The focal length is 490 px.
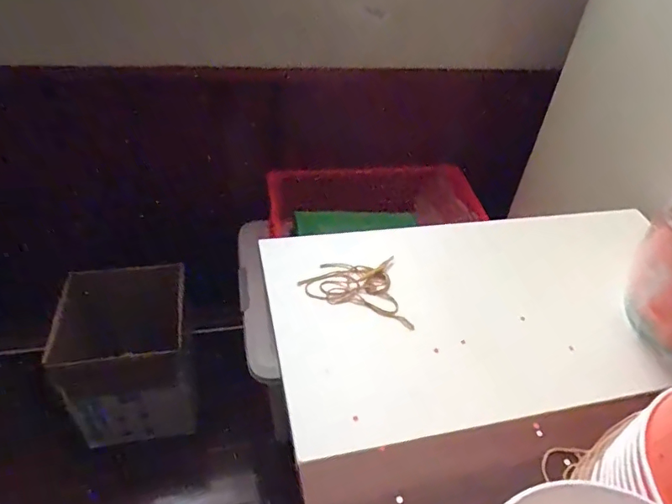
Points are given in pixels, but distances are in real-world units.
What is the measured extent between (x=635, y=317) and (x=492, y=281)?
15.8cm

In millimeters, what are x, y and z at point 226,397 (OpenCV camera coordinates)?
(-201, 269, 923)

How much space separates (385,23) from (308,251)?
1.988 ft

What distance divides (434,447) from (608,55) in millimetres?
913

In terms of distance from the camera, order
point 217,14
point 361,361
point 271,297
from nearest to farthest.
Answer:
point 361,361, point 271,297, point 217,14

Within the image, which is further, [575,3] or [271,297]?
[575,3]

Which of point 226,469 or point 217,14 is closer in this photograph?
point 217,14

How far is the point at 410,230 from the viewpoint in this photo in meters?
0.636

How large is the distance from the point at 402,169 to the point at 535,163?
11.96 inches

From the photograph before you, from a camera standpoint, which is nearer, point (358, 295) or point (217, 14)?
point (358, 295)

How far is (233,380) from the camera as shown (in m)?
0.920

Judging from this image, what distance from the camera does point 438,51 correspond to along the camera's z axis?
112.0 centimetres

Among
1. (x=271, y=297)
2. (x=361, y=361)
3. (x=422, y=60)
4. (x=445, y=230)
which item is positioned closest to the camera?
(x=361, y=361)

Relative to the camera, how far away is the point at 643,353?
530 mm

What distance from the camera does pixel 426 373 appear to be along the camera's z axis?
488 mm

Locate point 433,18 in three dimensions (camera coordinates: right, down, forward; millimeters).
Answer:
(202, -484, 1015)

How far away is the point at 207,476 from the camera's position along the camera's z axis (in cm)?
93.3

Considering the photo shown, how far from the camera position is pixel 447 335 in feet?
1.729

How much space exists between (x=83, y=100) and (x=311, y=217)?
1.750 feet

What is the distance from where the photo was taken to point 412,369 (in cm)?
49.2

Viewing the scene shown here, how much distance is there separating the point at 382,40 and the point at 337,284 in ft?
2.208

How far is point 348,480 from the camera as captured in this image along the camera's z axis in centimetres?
40.5

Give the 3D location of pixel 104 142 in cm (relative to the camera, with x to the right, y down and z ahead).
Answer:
(-32.7, -15.5, 71.7)
